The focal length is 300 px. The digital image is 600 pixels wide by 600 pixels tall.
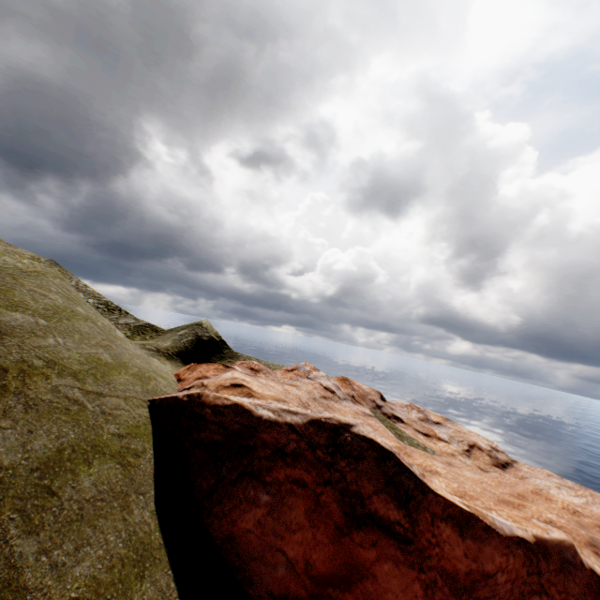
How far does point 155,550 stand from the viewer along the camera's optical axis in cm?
962

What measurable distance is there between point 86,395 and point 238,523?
7.70 m

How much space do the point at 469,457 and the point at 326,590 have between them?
24.9 meters

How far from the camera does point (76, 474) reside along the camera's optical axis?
31.0ft

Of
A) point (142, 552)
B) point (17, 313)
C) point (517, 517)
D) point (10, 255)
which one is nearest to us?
point (142, 552)

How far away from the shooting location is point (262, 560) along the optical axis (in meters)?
11.0

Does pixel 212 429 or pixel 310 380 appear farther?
pixel 310 380

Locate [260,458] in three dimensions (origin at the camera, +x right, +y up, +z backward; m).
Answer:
(-1.70, -6.79, -12.81)

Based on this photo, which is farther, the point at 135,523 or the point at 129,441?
the point at 129,441

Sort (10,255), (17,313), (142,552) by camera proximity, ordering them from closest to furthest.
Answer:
(142,552) → (17,313) → (10,255)

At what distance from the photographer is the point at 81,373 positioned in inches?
482

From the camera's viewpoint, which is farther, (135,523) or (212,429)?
(212,429)

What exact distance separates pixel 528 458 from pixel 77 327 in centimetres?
9059

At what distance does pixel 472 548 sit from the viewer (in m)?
11.3

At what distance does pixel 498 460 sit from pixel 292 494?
29.2 metres

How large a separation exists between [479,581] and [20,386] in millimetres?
17875

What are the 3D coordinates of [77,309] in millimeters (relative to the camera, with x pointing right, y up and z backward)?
(-11411, -504, -15375)

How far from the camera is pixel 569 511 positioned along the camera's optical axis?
20.8m

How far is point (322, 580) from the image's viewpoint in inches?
432

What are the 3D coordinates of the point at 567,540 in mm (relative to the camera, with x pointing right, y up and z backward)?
(12860, -11554, -14414)

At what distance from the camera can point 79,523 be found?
867 centimetres

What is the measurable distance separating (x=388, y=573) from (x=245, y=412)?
8.06 metres

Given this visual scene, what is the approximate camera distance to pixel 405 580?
11.0 metres
